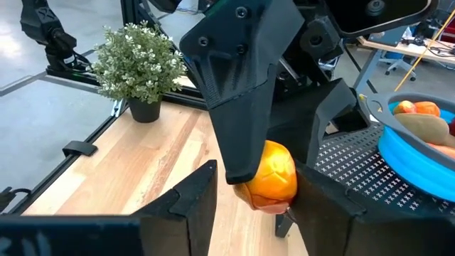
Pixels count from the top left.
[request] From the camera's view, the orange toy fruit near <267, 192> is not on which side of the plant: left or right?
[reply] left
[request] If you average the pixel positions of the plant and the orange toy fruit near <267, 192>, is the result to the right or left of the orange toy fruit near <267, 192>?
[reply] left
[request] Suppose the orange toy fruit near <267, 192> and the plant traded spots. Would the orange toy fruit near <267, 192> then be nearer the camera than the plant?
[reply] no
